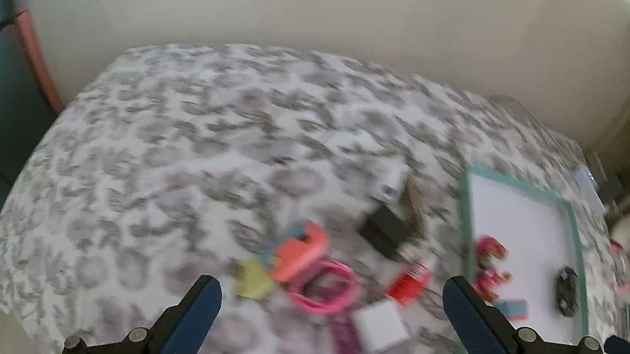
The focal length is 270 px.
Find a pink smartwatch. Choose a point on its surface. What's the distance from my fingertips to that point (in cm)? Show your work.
Where the fingertips would meet: at (329, 271), depth ~ 13.1 cm
Pink smartwatch: at (335, 267), depth ~ 26.5 cm
Forward = object depth - fingertip depth = 26.5 - 13.1 = 13.4 cm
Right of the fingertips ~ 0.5 cm
Down from the fingertips ~ 3.1 cm
Distance = sqrt(forward**2 + right**2 + down**2) = sqrt(13.4**2 + 0.5**2 + 3.1**2) = 13.8 cm
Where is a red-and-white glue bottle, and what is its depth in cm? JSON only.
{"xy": [415, 279], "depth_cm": 25.8}
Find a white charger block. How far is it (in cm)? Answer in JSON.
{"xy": [378, 322], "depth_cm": 22.8}
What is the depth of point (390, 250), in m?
0.270
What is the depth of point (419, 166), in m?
0.361
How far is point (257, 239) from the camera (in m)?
0.286
